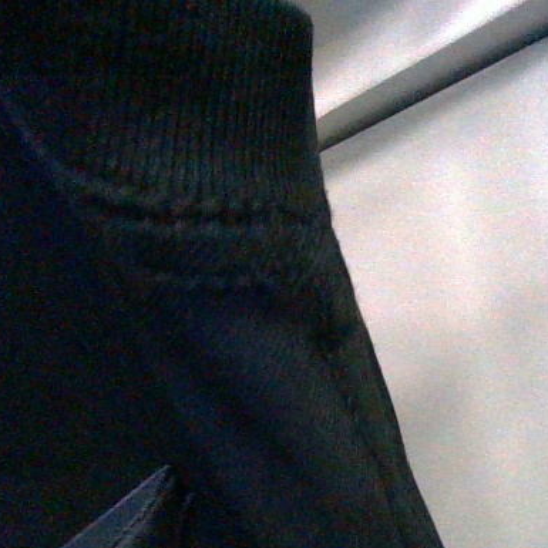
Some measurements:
Q: Should you shift left or right to be lined up with the cloth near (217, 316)?
A: Left
Q: Which vertical adjustment, up or down in the camera picture, aims the jaws straight at the cloth?
A: Up
